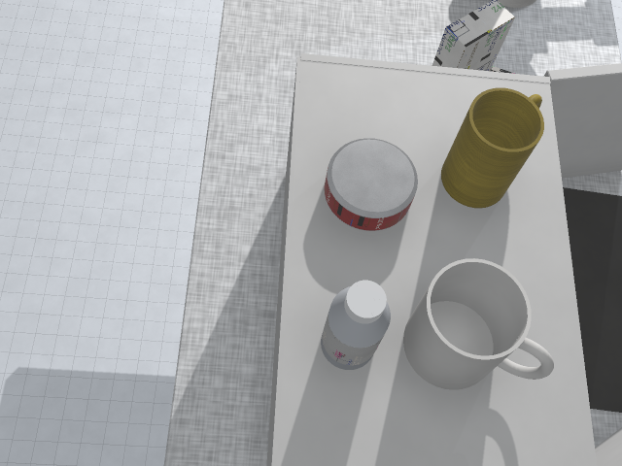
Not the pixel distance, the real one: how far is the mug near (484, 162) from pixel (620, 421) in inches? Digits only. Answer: 17.1
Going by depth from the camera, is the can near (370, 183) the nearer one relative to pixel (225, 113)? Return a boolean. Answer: true
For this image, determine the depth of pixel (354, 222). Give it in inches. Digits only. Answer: 26.8
